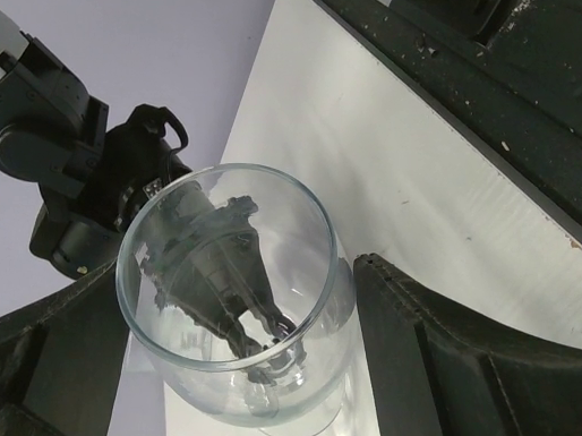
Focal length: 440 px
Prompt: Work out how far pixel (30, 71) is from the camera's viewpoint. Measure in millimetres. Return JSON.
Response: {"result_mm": 248}

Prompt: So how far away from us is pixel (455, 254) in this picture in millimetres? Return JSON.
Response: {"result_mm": 233}

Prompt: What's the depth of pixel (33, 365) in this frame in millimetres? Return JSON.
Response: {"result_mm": 85}

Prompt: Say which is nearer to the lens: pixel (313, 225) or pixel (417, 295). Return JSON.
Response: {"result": "pixel (417, 295)"}

